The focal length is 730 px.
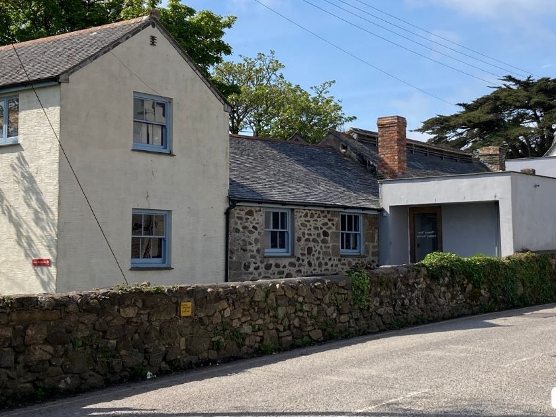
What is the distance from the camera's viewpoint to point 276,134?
51497 mm

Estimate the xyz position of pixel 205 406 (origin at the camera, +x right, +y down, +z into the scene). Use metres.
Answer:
(-0.86, 2.35, 8.72)

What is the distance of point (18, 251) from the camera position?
1697 centimetres

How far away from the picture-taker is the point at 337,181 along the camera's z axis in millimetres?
25993

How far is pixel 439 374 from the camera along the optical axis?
9750 millimetres

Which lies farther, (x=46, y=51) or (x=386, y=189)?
(x=386, y=189)

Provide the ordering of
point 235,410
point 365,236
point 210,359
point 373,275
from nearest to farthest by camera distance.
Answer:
point 235,410
point 210,359
point 373,275
point 365,236

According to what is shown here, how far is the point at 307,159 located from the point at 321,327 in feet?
45.1

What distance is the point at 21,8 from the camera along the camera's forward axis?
1081 inches

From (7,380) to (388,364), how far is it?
210 inches

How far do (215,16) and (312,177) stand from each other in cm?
909

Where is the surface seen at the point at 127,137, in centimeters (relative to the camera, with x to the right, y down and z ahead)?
(-369, -174, 1804)

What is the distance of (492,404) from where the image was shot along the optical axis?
25.9ft

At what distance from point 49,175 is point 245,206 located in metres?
5.88

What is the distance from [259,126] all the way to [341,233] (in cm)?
2967

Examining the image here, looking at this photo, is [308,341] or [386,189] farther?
[386,189]

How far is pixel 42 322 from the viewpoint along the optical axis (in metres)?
10.1

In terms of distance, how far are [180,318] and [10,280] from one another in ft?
22.7

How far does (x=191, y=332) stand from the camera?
12.0m

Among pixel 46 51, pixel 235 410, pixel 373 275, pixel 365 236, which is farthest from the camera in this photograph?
pixel 365 236

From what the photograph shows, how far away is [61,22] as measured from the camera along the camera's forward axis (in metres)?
27.8

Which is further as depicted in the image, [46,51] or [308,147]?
[308,147]

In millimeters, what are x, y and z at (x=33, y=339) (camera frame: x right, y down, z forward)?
(-3300, 1775, 9982)
